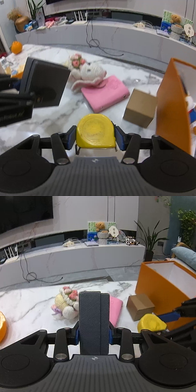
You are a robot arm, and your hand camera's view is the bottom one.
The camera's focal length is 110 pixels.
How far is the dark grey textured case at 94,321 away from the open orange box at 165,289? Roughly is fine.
Somewhere around 22 cm.

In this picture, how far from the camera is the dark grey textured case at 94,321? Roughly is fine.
About 10 cm.

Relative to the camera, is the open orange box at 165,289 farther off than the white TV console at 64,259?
No

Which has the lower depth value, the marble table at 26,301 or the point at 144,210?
Going with the marble table at 26,301.

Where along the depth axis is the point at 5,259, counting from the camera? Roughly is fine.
100 cm or so.

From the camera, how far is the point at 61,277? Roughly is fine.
The point at 61,277 sits about 121 cm away.

